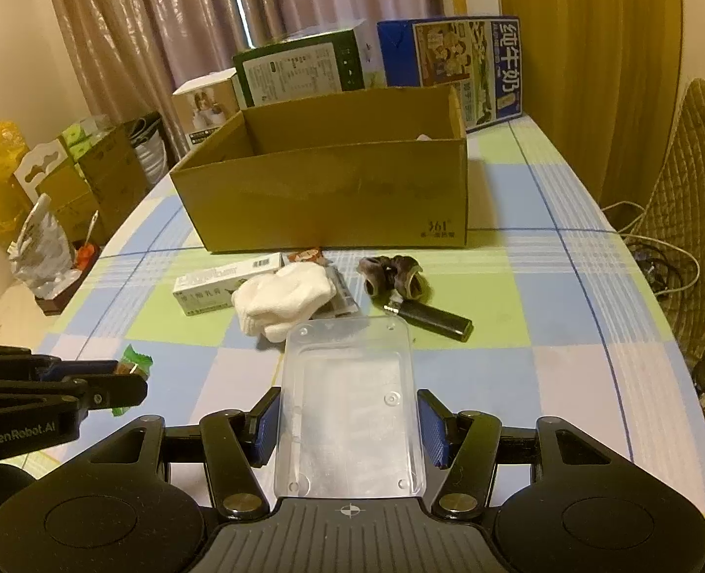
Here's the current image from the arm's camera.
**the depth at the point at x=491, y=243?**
Approximately 40.4 centimetres

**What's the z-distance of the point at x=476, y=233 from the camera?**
Approximately 42.0 centimetres

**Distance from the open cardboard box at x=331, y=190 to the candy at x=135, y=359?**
Approximately 25.9 centimetres

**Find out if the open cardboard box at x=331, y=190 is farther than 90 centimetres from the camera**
Nope

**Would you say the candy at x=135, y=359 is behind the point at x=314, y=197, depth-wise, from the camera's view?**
Nope

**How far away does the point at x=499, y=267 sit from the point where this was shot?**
Approximately 37.4 centimetres

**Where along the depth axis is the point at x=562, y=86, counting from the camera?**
Approximately 64.8 centimetres

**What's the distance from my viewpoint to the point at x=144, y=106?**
Approximately 153.0 centimetres

